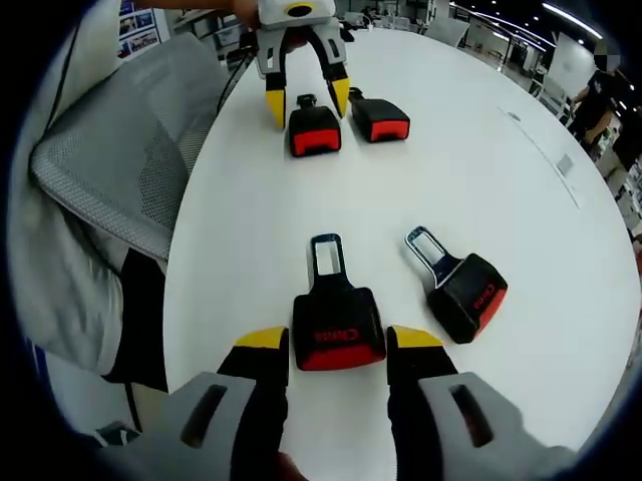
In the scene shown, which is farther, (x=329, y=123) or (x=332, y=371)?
(x=329, y=123)

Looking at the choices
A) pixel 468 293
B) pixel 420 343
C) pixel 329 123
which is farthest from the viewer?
pixel 329 123

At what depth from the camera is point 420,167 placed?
0.202 metres

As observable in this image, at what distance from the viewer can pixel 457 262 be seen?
133 mm

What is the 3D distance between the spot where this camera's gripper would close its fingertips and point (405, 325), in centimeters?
5.0

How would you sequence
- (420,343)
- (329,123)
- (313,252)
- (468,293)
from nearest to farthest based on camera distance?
(420,343) → (468,293) → (313,252) → (329,123)

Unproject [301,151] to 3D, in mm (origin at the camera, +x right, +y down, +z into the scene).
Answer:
(-25, -89, 201)

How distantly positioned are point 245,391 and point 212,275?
11.8cm

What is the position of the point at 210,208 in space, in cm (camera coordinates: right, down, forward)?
(-11.3, -3.0, 18.3)

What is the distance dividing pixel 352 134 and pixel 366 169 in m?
0.064

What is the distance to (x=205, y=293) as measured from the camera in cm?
14.3

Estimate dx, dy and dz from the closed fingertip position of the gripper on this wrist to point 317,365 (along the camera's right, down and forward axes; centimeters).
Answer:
(-0.9, 0.7, -2.3)

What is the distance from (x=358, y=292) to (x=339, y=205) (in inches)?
3.19

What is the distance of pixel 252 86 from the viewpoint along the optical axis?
33.8 centimetres

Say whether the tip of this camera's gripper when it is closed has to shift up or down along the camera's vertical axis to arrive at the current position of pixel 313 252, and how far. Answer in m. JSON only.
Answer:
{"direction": "up", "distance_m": 0.053}

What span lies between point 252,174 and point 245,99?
22.8 cm

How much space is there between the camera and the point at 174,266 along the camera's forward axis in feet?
0.506

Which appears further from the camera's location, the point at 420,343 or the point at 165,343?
the point at 165,343

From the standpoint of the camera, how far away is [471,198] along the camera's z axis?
0.596ft

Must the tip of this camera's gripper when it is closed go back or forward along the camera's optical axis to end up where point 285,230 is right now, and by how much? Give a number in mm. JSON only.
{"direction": "forward", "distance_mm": 43}

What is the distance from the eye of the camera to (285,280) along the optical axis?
0.148 meters

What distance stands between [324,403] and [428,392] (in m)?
0.083

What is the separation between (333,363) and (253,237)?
4.45 inches

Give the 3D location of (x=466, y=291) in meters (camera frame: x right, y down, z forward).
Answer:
(0.091, 0.033, 0.114)

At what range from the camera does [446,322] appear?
120 millimetres

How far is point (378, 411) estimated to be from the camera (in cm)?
10.1
